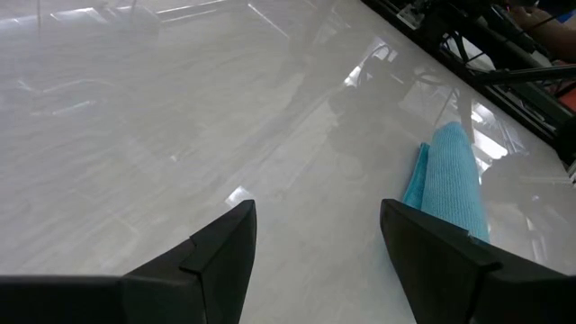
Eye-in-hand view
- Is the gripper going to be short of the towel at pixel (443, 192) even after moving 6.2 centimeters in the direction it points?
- yep
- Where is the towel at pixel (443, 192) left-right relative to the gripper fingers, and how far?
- 11.6 centimeters to the right
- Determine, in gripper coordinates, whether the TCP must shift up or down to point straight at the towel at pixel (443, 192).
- down
